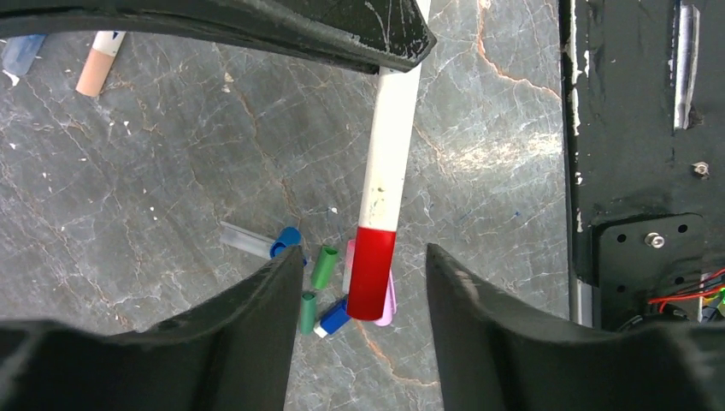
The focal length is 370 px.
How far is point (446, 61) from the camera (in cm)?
23.1
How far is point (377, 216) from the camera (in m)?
0.12
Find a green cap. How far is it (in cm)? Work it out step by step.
Location: (328, 253)
Endpoints: (317, 289), (331, 247)
Size in the image = √((331 - 317)² + (289 - 247)²) = 44 px
Actual size ≈ 3.2 cm
Depth = focal length · actual size / size in the image = 370 · 3.2 / 44 = 26.9 cm
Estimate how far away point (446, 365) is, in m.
0.11
